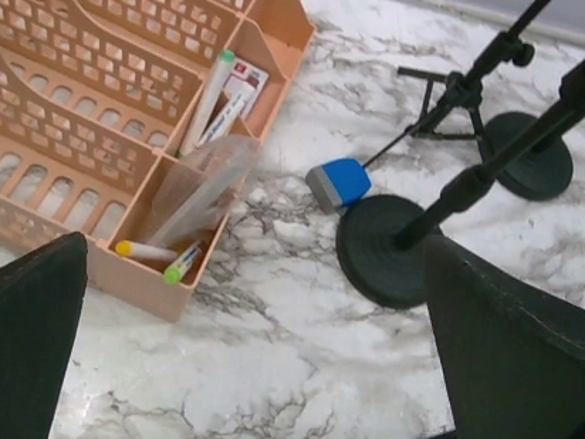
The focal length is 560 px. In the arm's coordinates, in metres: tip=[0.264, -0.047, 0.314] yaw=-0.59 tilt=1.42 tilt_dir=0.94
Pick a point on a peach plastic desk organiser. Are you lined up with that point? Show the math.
Peach plastic desk organiser: at (22, 50)
Spot straight below the gripper: (151, 411)
Gap right in the picture ~ -0.152 m
Gap up in the picture ~ 0.293 m
Picture right, in the arm's axes = (cos(yaw), sin(yaw)) = (cos(-0.59), sin(-0.59)) = (0.831, -0.556)
Picture up, in the arm's axes = (-sin(yaw), cos(yaw)) = (0.556, 0.831)
Move = gap right * picture right + gap up * picture up = -0.152 * (0.831, -0.556) + 0.293 * (0.556, 0.831) = (0.037, 0.328) m
Target = tip + move = (0.264, -0.047) + (0.037, 0.328) = (0.301, 0.281) m
Distance to move = sqrt(0.037**2 + 0.328**2) = 0.330 m
Lined up (within 0.02 m)? 0.330 >= 0.02, so no
